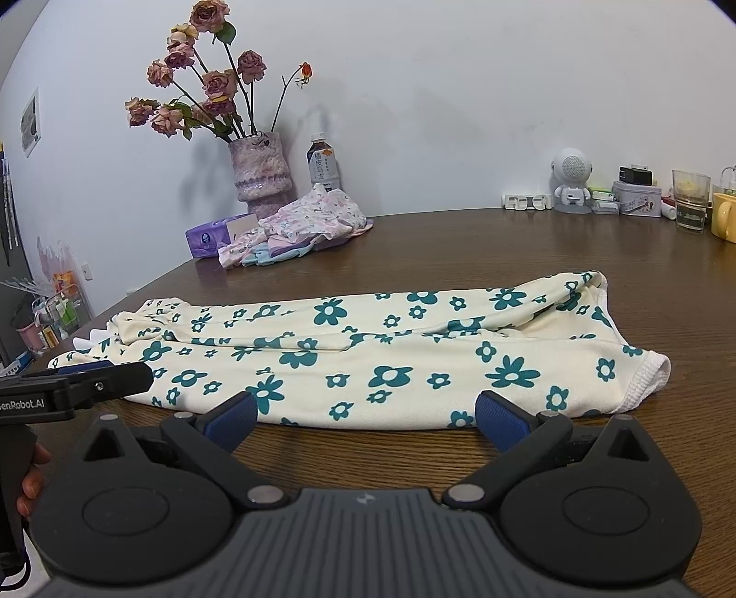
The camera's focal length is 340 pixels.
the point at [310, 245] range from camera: 536 millimetres
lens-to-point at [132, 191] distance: 992 millimetres
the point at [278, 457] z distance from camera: 168 millimetres
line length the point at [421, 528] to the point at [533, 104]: 775 millimetres
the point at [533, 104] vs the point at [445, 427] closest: The point at [445, 427]
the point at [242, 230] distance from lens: 662 millimetres
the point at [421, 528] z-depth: 44 millimetres
